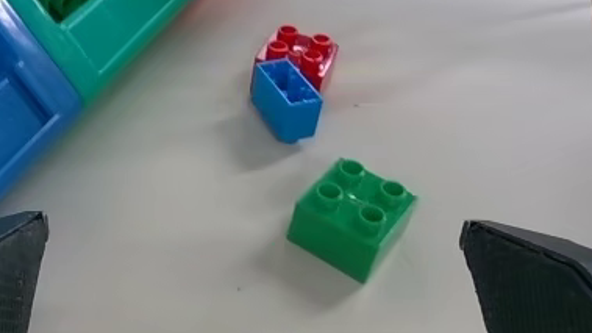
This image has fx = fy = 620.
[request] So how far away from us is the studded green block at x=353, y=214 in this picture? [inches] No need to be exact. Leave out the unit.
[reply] 8
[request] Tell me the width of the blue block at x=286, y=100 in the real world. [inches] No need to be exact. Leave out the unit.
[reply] 1
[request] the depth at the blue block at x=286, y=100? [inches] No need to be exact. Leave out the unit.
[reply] 10
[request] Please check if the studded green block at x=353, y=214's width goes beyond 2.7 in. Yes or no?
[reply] No.
